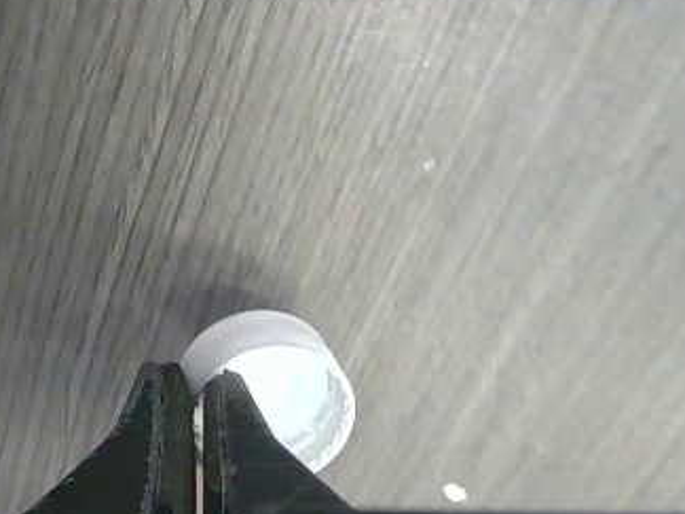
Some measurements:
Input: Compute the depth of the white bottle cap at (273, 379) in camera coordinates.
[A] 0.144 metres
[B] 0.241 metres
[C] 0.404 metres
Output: [A] 0.144 metres
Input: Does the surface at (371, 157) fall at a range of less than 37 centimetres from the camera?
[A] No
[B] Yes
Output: [B] Yes
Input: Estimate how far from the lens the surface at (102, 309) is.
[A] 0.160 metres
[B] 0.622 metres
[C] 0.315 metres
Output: [A] 0.160 metres
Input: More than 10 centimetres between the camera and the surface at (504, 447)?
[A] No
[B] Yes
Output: [B] Yes
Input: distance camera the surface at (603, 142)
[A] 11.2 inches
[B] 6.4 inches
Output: [B] 6.4 inches
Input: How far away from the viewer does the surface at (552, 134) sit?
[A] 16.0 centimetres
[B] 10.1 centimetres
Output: [A] 16.0 centimetres
